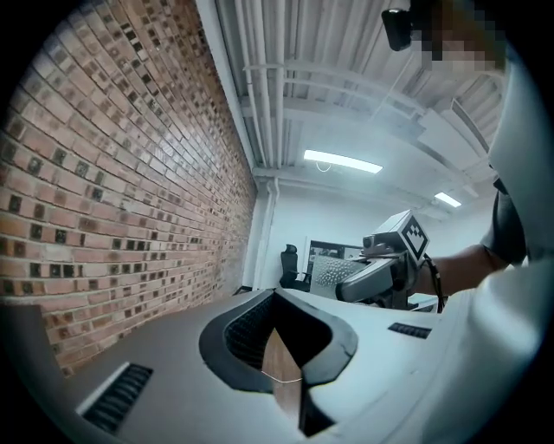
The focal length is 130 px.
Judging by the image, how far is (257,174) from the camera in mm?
2336

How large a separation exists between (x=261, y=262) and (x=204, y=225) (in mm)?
1693

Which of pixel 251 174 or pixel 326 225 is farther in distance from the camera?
pixel 326 225

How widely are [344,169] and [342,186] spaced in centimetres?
35.7

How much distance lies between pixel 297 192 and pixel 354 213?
1.492m

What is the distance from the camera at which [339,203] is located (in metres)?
2.905

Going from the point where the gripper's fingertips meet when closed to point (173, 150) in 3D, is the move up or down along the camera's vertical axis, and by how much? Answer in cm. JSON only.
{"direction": "up", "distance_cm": 47.8}

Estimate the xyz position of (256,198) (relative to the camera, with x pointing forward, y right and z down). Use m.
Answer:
(3.013, -0.440, -0.567)

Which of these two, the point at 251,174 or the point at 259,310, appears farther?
the point at 251,174

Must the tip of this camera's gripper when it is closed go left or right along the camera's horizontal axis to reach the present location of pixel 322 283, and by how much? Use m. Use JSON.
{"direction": "right", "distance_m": 0.054}

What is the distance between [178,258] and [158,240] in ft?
0.795

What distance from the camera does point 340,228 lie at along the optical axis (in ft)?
9.311

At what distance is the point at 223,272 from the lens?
5.445 ft

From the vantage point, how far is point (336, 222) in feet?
9.354

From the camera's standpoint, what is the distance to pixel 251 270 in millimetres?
2764

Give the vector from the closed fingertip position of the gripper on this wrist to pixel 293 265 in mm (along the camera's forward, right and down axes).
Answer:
(2397, 340, 809)

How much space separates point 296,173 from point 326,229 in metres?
1.393

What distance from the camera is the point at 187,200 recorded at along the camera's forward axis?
829mm

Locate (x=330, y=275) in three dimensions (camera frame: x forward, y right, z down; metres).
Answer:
(0.154, 0.070, 0.068)

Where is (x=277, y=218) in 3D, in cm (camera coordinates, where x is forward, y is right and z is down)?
(282.4, 4.3, -9.2)

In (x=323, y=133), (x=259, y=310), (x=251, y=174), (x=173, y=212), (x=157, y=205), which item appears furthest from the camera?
(x=251, y=174)

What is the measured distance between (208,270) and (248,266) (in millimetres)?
1606

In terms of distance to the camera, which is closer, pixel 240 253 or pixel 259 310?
pixel 259 310

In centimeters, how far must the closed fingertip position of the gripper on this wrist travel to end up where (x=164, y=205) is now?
84.8

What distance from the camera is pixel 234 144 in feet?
4.501

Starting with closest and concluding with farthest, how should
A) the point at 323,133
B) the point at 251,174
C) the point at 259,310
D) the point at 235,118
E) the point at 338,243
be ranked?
1. the point at 259,310
2. the point at 235,118
3. the point at 323,133
4. the point at 251,174
5. the point at 338,243

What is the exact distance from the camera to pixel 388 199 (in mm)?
2450
